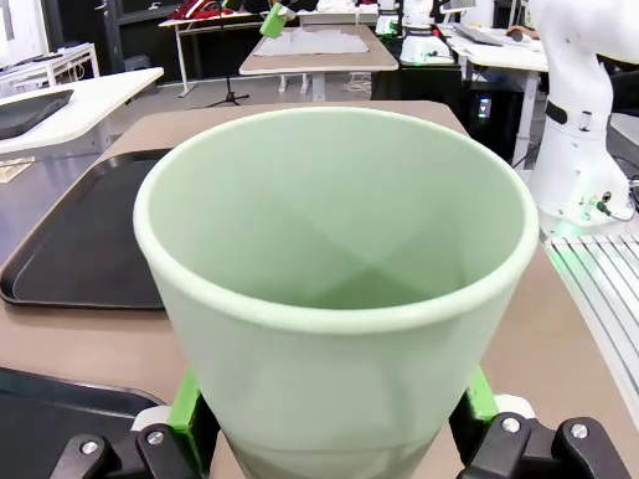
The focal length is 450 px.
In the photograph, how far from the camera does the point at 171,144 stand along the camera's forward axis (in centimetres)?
69.3

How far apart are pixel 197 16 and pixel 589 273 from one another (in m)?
4.05

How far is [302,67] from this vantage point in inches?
62.67

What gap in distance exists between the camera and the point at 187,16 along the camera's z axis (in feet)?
12.11

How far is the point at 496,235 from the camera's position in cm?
9.6

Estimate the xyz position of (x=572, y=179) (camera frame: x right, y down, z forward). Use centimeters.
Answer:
(41.5, -9.9, 65.2)

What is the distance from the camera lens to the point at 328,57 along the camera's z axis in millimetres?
1723

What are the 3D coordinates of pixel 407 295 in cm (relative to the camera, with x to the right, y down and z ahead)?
(2.7, 1.7, 13.6)

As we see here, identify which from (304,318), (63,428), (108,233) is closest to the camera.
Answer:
(304,318)

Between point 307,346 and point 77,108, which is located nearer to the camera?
point 307,346

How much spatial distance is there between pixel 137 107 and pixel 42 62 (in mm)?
1132

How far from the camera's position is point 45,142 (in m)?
0.82

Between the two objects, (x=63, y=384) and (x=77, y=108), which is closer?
(x=63, y=384)

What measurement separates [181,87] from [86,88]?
358.9 cm

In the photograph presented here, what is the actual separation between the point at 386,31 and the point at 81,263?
90.26 inches

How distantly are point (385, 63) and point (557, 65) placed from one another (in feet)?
3.58

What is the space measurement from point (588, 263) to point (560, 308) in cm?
34.1

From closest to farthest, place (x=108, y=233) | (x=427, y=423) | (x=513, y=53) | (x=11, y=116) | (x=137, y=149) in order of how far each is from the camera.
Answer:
(x=427, y=423) → (x=108, y=233) → (x=137, y=149) → (x=11, y=116) → (x=513, y=53)

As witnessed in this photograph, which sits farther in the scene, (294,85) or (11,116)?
(294,85)

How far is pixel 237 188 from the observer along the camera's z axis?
117mm

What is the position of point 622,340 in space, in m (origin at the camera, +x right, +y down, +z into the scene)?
(0.388, 0.131, 0.475)

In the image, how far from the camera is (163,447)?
9.0cm

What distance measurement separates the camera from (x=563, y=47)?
590mm
